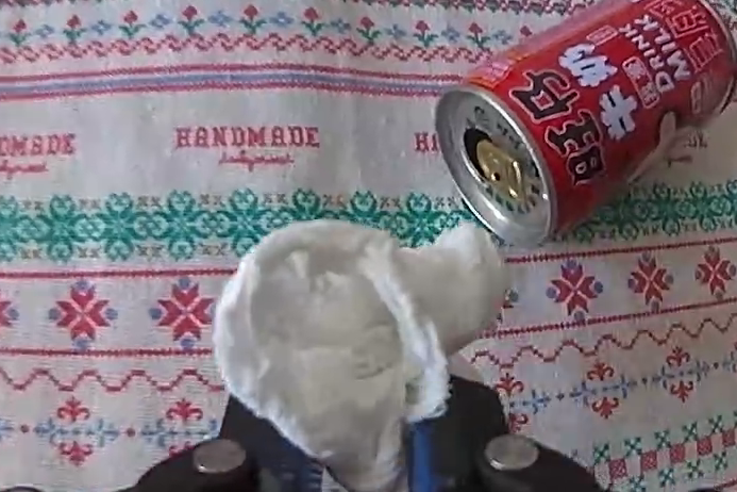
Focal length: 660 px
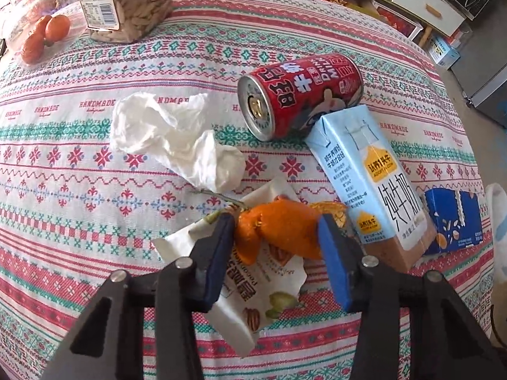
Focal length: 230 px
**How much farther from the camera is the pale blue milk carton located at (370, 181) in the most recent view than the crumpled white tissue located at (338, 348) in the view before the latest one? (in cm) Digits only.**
3.9

